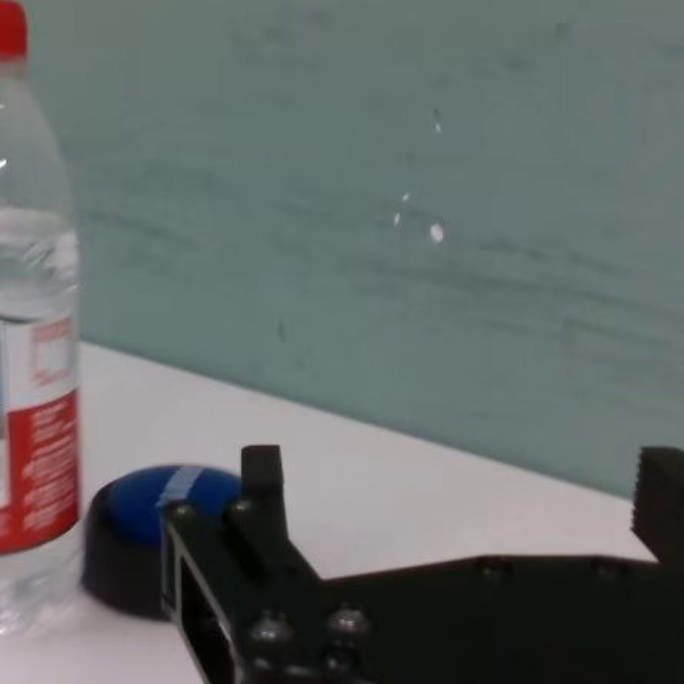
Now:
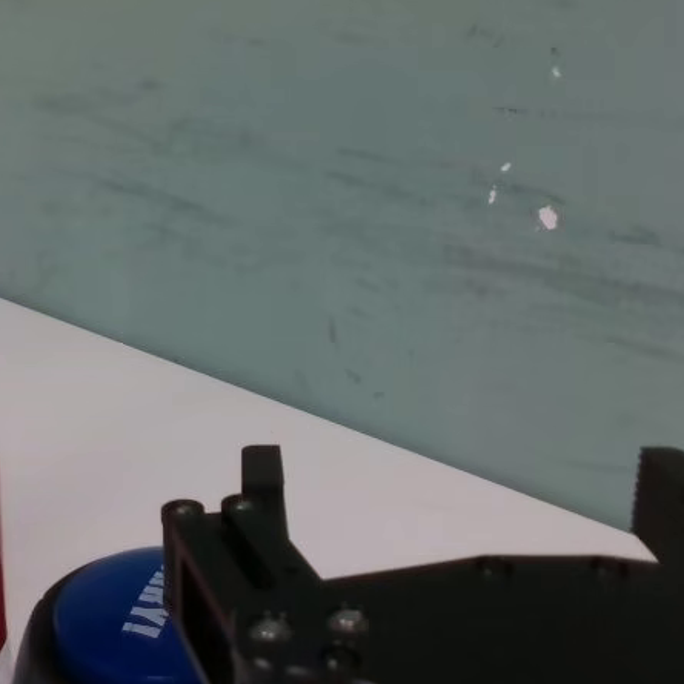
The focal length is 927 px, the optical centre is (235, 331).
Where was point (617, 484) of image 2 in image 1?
[492, 428]
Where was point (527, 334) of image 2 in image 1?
[425, 320]
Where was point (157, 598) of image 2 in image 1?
[179, 486]
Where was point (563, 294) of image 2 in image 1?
[449, 289]
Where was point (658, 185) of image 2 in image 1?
[510, 208]
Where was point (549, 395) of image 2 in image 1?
[442, 365]
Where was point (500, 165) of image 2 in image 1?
[401, 195]
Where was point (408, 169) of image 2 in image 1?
[333, 200]
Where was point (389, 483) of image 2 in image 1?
[327, 437]
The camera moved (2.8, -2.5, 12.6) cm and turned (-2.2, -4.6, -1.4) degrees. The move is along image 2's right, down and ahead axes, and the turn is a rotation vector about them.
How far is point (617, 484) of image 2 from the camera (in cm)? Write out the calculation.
Match in image 1: (492, 428)
Lens distortion: small
Corrected for the turn = (492, 428) rotated by (2.2, 4.6, 1.4) degrees = (571, 401)
Parallax in y = 401 - 484 = -83 px
Pixels from centre = 401 - 331 = 70 px
Depth = (focal length * move down - pixels from centre * move ahead) / parallax = (927 * (-2.5) - 70 * 12.6) / (-83) = (-2317.5 - 882) / (-83) = -3199.5 / (-83) = 38.5 cm
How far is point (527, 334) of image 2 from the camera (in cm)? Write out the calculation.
Match in image 1: (425, 320)
Lens distortion: small
Corrected for the turn = (425, 320) rotated by (2.2, 4.6, 1.4) degrees = (505, 289)
Parallax in y = 289 - 334 = -45 px
Pixels from centre = 289 - 331 = -42 px
Depth = (focal length * move down - pixels from centre * move ahead) / parallax = (927 * (-2.5) - (-42) * 12.6) / (-45) = (-2317.5 - (-529.2)) / (-45) = -1788.3 / (-45) = 39.7 cm
